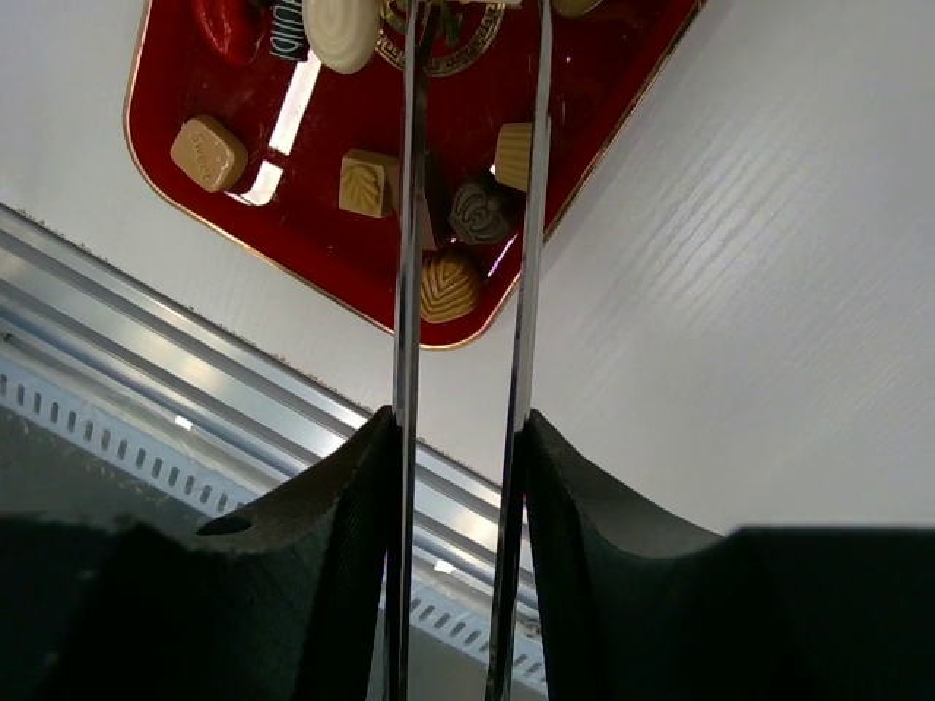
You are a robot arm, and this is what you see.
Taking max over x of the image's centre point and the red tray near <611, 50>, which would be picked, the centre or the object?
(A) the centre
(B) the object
B
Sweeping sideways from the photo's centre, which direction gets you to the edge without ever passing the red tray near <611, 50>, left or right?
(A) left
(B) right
A
